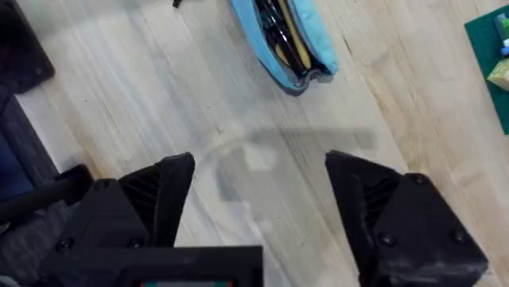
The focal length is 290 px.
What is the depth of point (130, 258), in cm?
10.1
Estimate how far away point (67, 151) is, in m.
0.422
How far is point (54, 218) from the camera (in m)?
1.272
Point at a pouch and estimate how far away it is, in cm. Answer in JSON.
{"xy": [257, 15], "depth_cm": 32.1}
